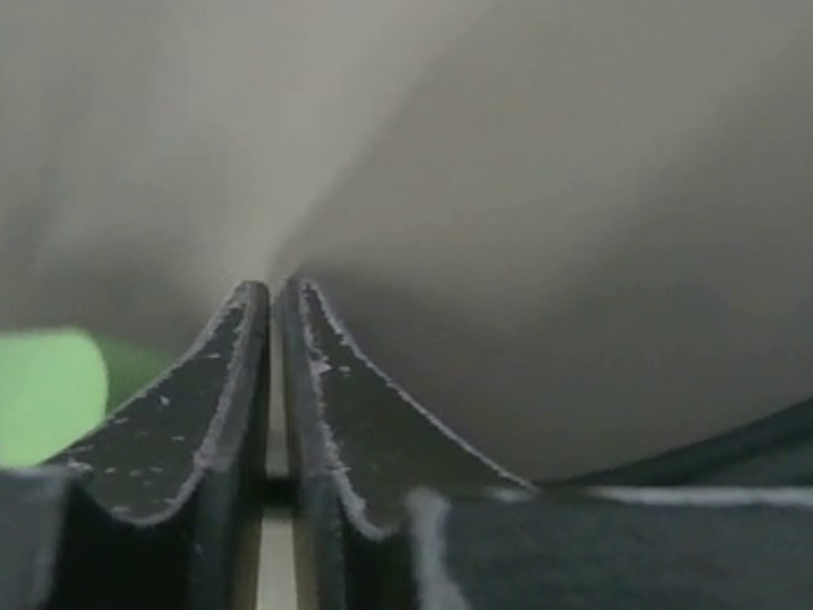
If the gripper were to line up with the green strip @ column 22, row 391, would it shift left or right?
Left
